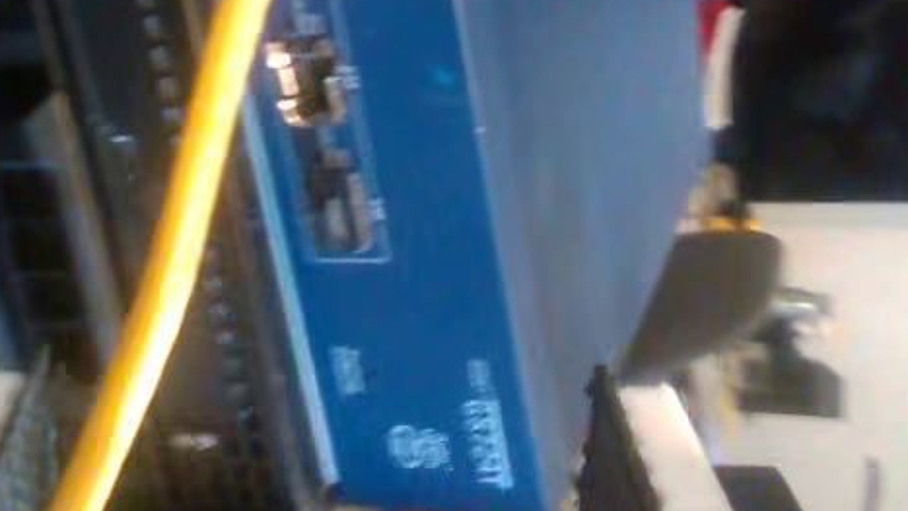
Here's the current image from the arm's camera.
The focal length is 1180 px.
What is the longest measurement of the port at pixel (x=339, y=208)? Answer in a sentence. My estimate is 2.1 cm.
